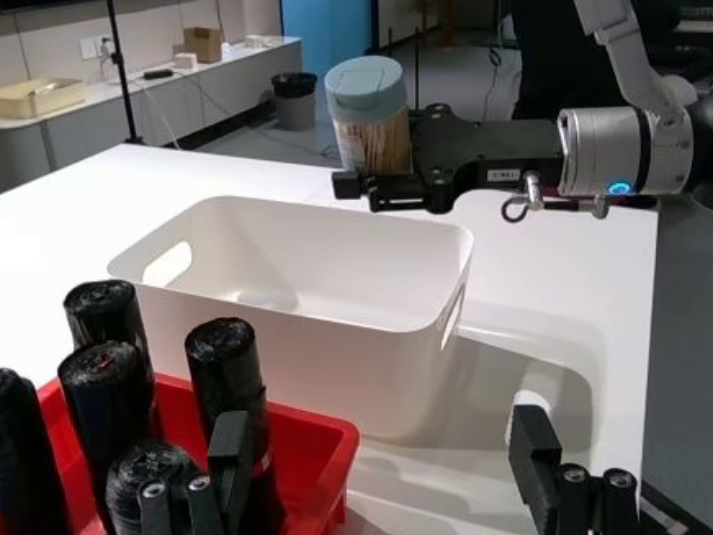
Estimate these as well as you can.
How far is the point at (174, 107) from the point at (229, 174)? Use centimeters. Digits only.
234.4
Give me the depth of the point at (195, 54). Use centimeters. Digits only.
359.7
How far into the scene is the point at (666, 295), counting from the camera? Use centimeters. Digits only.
202.5
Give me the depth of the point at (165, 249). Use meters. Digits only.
0.648
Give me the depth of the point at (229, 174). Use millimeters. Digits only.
1141
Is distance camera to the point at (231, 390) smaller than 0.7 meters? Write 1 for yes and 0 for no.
1
